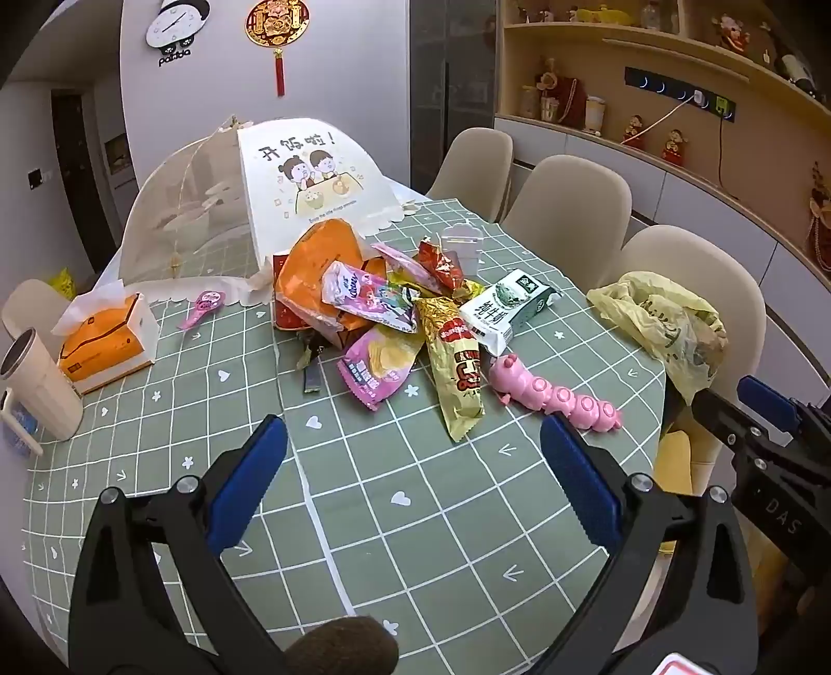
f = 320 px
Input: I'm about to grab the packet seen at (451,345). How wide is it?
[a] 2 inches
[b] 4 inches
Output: a
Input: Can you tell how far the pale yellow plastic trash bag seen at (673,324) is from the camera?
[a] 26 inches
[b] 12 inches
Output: b
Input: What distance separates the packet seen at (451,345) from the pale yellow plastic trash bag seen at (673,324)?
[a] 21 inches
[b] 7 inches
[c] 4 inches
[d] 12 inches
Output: d
